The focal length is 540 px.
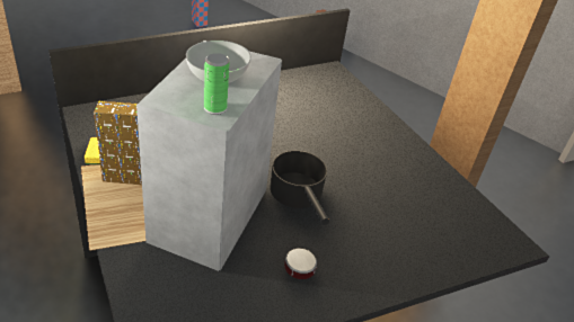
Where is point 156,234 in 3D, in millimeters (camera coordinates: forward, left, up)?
(1479, 363, -206)

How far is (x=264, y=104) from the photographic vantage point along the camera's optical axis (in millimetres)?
1406

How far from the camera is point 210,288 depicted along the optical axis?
143.1 centimetres

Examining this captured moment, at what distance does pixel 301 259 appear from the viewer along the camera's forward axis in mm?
1504

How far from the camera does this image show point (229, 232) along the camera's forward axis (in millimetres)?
1452

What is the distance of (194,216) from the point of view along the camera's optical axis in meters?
1.379

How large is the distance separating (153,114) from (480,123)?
1.657m

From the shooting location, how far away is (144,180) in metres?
1.363

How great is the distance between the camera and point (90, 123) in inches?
75.21

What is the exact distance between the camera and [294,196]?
1672mm

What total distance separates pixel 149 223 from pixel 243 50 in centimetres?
53.6

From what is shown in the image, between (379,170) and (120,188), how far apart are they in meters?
0.864

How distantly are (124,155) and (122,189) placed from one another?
12.1cm

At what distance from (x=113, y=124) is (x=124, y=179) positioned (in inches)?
8.57

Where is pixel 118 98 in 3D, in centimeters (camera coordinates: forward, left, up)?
(205.1, 65.7, 24.4)

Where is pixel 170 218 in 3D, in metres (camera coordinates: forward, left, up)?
(1.417, 0.308, -0.155)

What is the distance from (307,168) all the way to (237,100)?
0.585 m

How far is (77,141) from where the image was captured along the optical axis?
1823 mm
